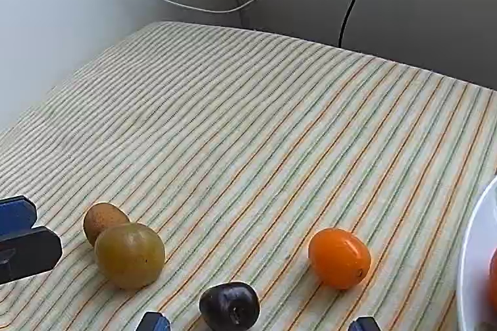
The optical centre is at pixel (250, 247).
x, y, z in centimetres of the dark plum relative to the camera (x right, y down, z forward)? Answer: (-0.9, 3.4, 15.8)
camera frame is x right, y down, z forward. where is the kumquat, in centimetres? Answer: (3.5, 1.5, 16.3)
